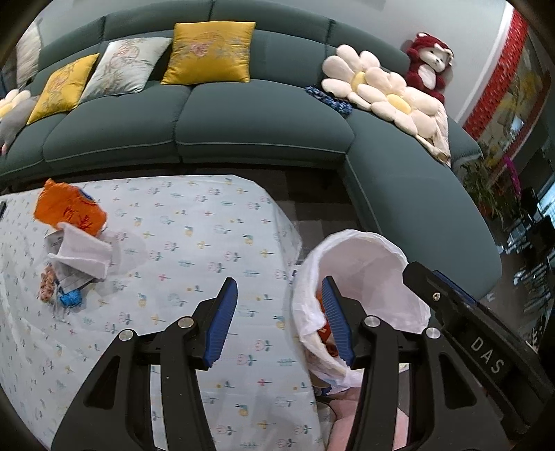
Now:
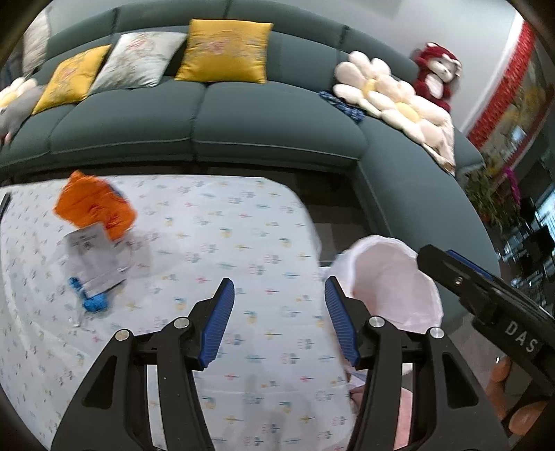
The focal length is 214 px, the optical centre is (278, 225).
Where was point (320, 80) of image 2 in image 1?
[307, 76]
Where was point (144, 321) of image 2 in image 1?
[112, 316]
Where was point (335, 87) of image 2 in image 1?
[323, 82]
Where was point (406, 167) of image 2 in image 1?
[396, 158]
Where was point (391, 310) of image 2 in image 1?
[377, 309]
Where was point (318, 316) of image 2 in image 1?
[281, 317]
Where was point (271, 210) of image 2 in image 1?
[236, 206]
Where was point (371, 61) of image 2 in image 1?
[360, 54]
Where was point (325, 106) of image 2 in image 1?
[311, 101]
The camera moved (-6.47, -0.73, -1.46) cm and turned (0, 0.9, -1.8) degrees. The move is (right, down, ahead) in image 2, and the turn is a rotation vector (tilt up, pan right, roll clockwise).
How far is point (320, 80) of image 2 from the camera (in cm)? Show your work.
In image 1: (307, 76)
Lens distortion: too large to triangulate
Depth by eye ≈ 101.2 cm
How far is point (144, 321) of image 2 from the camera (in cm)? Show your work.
In image 1: (112, 316)
Lens distortion: too large to triangulate
Depth by eye ≈ 22.2 cm
